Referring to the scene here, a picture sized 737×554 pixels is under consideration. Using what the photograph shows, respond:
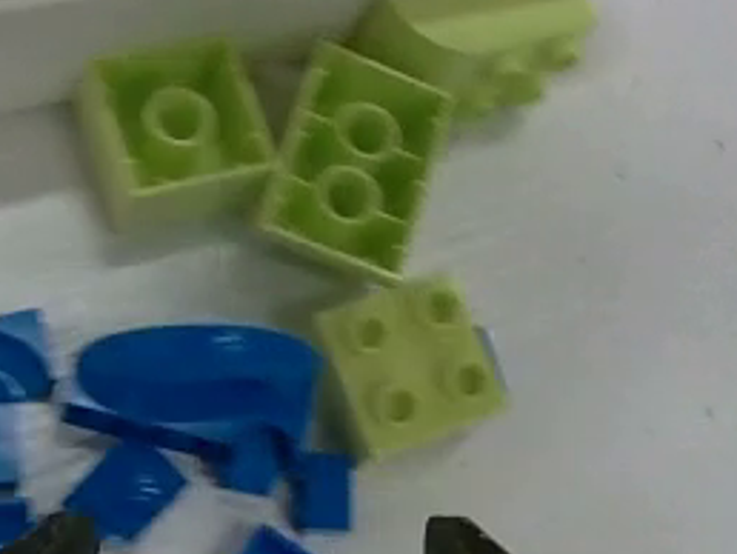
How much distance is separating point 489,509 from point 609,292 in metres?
0.064

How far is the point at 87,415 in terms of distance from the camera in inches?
8.43

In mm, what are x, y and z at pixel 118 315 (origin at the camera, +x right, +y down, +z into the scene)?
(-53, 8, 234)

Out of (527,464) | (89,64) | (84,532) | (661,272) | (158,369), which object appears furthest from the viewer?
(661,272)

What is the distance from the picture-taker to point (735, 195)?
0.298m

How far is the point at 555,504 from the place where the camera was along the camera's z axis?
250 millimetres

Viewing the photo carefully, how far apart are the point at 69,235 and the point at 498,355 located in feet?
0.326

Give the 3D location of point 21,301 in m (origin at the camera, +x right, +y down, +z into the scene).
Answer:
(-0.071, 0.005, 0.228)

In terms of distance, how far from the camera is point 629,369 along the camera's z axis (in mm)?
269

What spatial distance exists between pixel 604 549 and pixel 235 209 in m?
0.112

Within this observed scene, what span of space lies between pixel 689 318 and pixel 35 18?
168 mm

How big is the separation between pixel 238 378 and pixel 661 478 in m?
0.110

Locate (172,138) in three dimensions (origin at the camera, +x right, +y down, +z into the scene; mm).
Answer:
(-41, -29, 240)

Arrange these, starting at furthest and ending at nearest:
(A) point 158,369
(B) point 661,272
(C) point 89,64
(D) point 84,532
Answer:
(B) point 661,272 → (C) point 89,64 → (A) point 158,369 → (D) point 84,532

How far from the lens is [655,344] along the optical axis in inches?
10.78

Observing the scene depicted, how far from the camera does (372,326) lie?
22.8cm

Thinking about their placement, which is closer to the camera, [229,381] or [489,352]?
[229,381]

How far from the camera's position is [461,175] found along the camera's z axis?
0.897 ft

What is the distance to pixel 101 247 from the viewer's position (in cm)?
23.8

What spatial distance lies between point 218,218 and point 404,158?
0.043 meters

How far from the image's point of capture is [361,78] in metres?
0.249

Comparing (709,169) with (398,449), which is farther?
(709,169)
